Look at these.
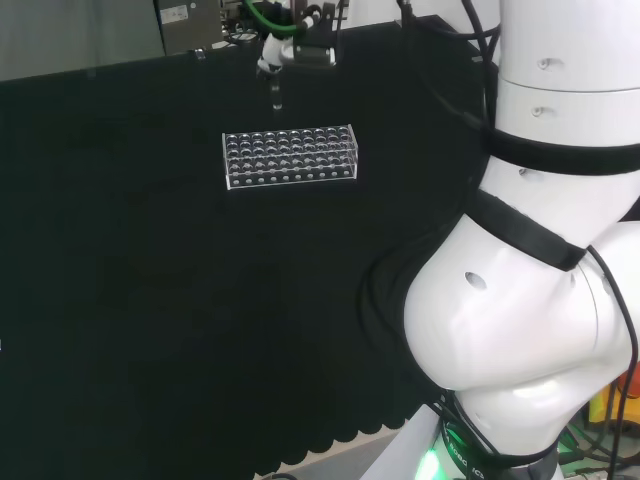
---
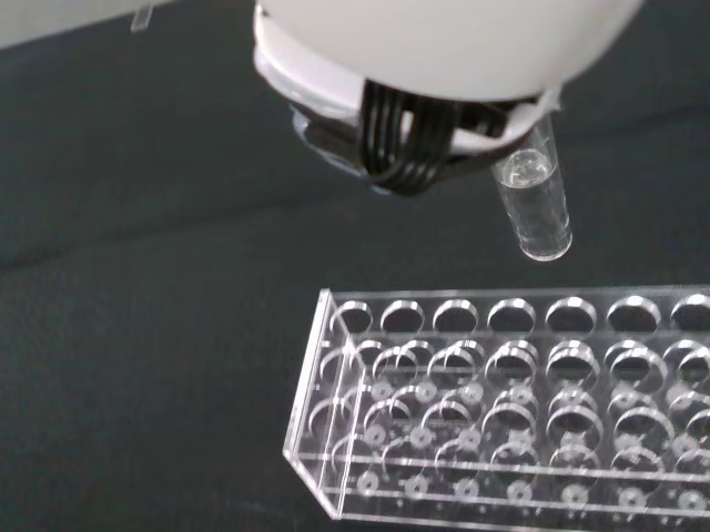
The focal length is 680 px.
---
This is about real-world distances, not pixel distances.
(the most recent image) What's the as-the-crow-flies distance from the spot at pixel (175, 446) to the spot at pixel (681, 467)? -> 0.254 meters.
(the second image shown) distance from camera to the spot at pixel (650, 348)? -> 0.337 meters.
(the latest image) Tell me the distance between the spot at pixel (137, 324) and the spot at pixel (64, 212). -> 0.146 meters.
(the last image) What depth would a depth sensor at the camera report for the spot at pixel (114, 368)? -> 0.418 meters.
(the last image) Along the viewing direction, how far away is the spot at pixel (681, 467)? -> 0.302 meters.
